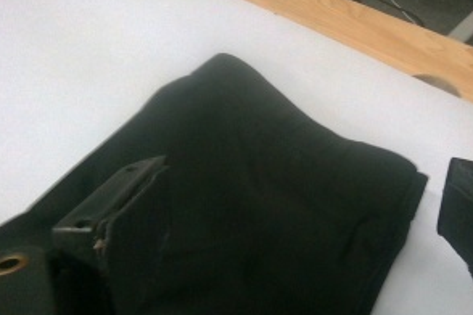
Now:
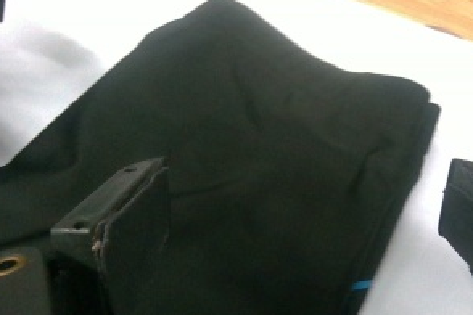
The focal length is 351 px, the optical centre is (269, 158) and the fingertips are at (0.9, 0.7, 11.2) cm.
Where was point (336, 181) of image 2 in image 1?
[328, 247]
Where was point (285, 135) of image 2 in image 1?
[283, 199]
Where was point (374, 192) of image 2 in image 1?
[361, 260]
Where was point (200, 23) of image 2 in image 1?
[206, 81]
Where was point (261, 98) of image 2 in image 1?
[262, 161]
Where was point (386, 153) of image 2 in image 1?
[375, 223]
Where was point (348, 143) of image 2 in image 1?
[340, 211]
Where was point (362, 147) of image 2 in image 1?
[353, 215]
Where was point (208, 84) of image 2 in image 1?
[212, 145]
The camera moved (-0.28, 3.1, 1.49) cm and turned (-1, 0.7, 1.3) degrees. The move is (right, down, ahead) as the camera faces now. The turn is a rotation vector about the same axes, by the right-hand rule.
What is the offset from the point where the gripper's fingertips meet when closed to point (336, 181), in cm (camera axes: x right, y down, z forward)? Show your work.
In image 1: (328, 247)
Lens distortion: small
Corrected for the turn = (328, 247) rotated by (1, -0.7, -1.3) degrees = (325, 239)
Shift in y = 239 - 181 = 58 px
Pixels from centre = 239 - 158 = 81 px
Depth = (focal length × move down - pixels from centre × move ahead) / shift = (351 × 3.1 - 81 × 1.49) / 58 = (1088.1 - 120.69) / 58 = 967.41 / 58 = 16.7 cm
Right of the camera = (x - centre x) × depth / focal length = (336 - 269) × 16.7 / 351 = 3.2 cm
Down from the camera = (y - centre y) × depth / focal length = (181 - 158) × 16.7 / 351 = 1.1 cm
From the fingertips = (right, down, depth) - fingertips = (3.2, 1.1, 16.7) - (0.9, 0.7, 11.2) = (2.3, 0.4, 5.5) cm
Is that point where the fingertips would close? no
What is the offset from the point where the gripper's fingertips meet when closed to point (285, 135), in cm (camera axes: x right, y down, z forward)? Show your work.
In image 1: (283, 199)
Lens distortion: small
Corrected for the turn = (283, 199) rotated by (1, -0.7, -1.3) degrees = (280, 193)
Shift in y = 193 - 135 = 58 px
Pixels from centre = 193 - 158 = 35 px
Depth = (focal length × move down - pixels from centre × move ahead) / shift = (351 × 3.1 - 35 × 1.49) / 58 = (1088.1 - 52.15) / 58 = 1035.95 / 58 = 17.9 cm
Right of the camera = (x - centre x) × depth / focal length = (285 - 269) × 17.9 / 351 = 0.8 cm
Down from the camera = (y - centre y) × depth / focal length = (135 - 158) × 17.9 / 351 = -1.2 cm
From the fingertips = (right, down, depth) - fingertips = (0.8, -1.2, 17.9) - (0.9, 0.7, 11.2) = (-0.1, -1.9, 6.7) cm
Is that point where the fingertips would close? no
